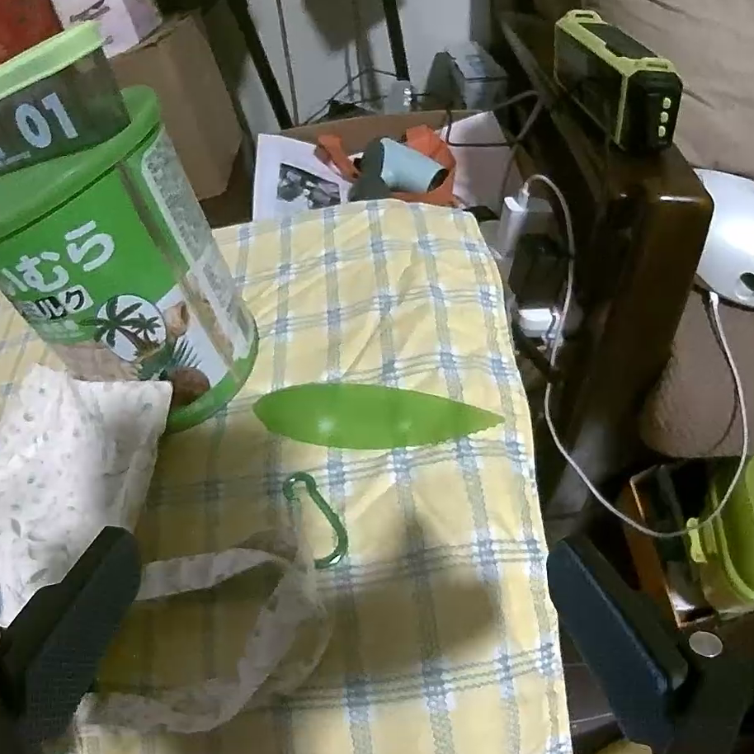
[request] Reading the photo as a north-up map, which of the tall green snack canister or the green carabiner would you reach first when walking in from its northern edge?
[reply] The tall green snack canister.
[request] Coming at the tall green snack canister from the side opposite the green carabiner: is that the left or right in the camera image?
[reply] Left.
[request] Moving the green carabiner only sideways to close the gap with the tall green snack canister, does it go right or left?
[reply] Left.
